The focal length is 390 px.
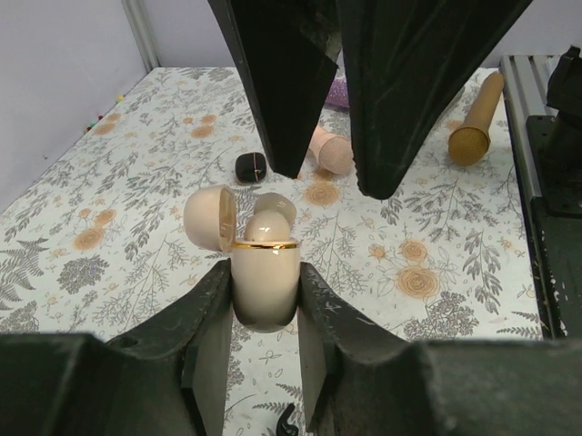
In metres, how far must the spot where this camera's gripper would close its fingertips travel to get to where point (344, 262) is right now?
0.297

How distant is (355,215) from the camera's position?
1.592 ft

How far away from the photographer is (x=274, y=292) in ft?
0.382

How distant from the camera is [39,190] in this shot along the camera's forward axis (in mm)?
594

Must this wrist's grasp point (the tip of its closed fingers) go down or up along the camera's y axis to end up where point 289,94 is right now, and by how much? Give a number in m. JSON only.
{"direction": "up", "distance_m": 0.069}

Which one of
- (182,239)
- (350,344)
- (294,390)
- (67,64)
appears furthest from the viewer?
(67,64)

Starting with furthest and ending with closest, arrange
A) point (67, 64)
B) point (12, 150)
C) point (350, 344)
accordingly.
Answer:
point (67, 64), point (12, 150), point (350, 344)

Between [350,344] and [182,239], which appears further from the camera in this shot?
[182,239]

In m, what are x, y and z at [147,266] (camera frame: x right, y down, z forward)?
(-0.173, 0.059, 0.461)

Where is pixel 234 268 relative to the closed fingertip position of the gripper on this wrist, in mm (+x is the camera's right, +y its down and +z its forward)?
(-7, -5, -28)

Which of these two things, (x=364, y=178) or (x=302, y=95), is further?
(x=302, y=95)

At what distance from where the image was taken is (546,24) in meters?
0.686

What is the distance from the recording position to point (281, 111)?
6.00 inches

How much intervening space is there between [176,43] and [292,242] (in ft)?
2.902

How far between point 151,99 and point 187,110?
10.8cm

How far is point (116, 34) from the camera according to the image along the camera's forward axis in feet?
2.609

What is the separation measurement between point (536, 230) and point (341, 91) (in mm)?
354

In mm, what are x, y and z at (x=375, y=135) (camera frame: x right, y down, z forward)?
(23, -23, 109)

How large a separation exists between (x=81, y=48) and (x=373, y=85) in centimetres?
78.6

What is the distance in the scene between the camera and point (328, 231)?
0.472 m

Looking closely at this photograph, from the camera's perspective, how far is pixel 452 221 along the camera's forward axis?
0.463 metres

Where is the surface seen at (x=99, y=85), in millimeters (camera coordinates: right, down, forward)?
(-386, -266, 765)

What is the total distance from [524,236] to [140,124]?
2.050ft

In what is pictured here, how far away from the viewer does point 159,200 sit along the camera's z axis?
0.546m

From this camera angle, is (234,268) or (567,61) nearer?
(234,268)

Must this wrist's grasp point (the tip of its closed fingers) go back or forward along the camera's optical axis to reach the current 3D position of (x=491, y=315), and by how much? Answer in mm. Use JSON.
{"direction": "forward", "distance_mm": 226}

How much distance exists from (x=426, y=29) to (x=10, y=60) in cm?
69.6
